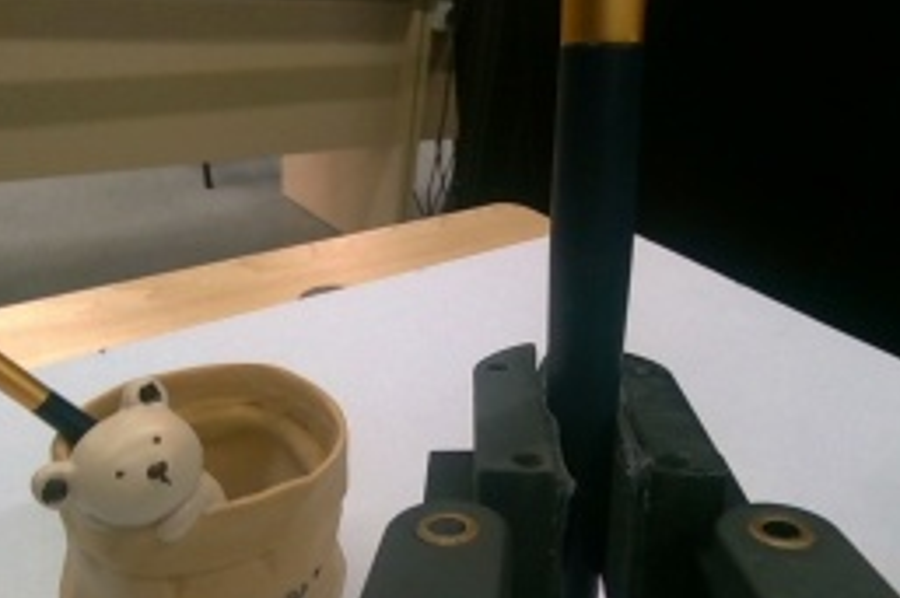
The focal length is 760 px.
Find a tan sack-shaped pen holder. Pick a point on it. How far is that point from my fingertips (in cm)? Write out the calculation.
Where the fingertips would meet: pixel (557, 419), depth ≈ 11.2 cm
Tan sack-shaped pen holder: pixel (236, 564), depth ≈ 19.5 cm
Forward = object depth − fingertip depth = 19.5 − 11.2 = 8.3 cm
Right of the fingertips ≈ -7.5 cm
Down from the fingertips ≈ 3.9 cm
Distance = √(forward² + right² + down²) = √(8.3² + (-7.5)² + 3.9²) = 11.8 cm
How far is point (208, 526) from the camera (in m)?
0.18
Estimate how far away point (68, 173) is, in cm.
141.1
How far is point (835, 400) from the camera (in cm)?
43.1
